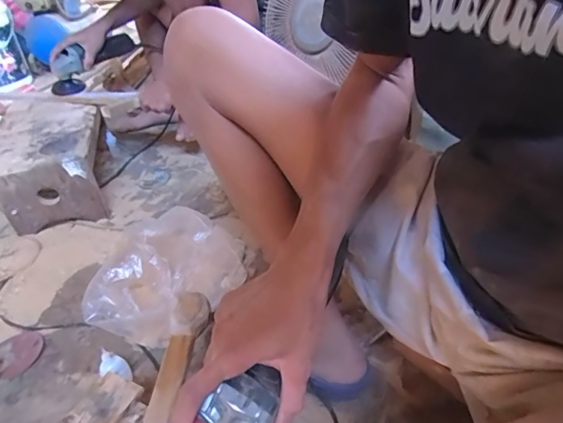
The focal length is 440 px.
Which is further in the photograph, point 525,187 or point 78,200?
point 78,200

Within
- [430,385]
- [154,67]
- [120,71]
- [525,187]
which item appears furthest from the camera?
[120,71]

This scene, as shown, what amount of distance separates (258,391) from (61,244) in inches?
34.15

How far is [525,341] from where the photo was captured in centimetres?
33.5

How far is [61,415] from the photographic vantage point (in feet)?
2.371

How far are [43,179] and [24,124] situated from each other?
0.253m

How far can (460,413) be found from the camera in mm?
641

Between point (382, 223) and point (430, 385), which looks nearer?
point (382, 223)

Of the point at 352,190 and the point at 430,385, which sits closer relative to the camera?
the point at 352,190

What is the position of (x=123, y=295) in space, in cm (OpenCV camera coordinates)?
(-29.9, 16.0, 83.5)

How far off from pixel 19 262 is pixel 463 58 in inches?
41.08

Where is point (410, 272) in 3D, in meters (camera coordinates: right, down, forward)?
(0.137, 0.065, 0.467)

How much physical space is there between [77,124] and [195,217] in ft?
1.665

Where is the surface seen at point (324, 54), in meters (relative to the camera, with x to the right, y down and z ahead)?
(0.077, -0.281, 0.789)

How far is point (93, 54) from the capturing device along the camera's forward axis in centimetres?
129.8

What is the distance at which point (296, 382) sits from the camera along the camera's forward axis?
383 mm

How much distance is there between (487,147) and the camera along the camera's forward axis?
32.5 centimetres

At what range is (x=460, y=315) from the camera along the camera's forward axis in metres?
0.370

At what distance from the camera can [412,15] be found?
1.044 feet

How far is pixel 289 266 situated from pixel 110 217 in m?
0.876

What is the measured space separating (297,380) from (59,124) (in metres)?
1.047

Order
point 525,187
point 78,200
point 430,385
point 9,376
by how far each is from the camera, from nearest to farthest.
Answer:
1. point 525,187
2. point 430,385
3. point 9,376
4. point 78,200

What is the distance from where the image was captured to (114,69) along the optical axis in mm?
1676
